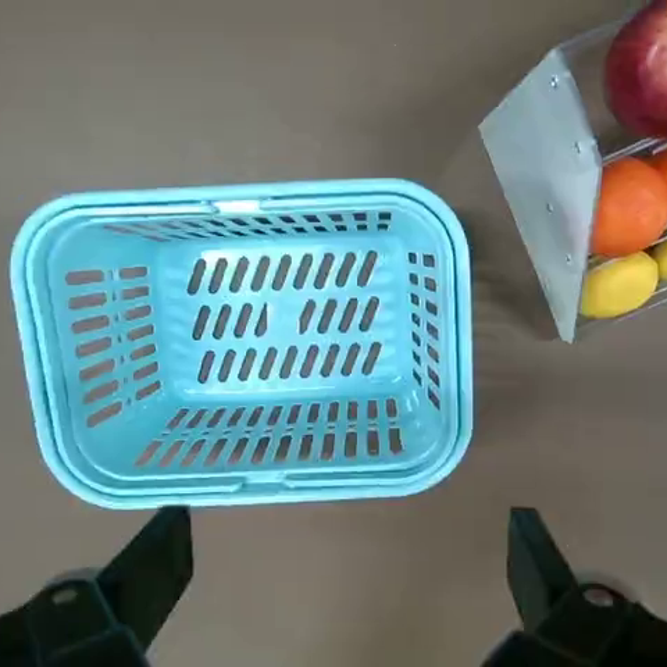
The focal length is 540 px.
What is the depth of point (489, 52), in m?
0.524
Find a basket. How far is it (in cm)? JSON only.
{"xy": [241, 349], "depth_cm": 56.8}
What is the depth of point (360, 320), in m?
0.565
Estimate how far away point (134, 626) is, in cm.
11.0
